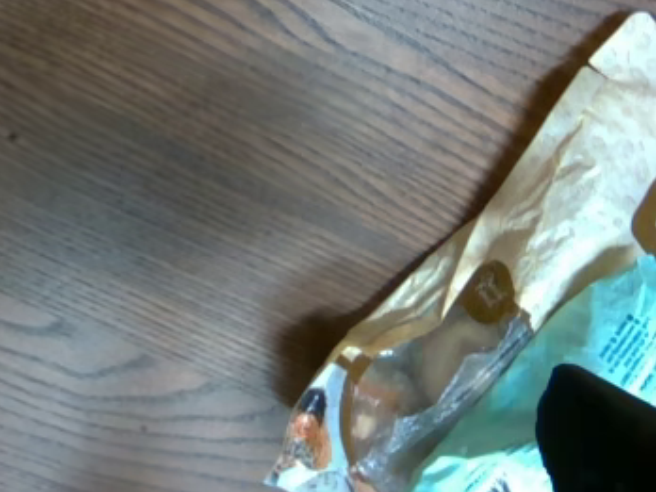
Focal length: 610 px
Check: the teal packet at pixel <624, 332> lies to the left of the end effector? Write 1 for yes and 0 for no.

0

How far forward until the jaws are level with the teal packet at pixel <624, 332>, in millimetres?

Approx. 85 mm

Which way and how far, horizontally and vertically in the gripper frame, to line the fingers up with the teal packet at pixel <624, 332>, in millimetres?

Right 126 mm / down 62 mm

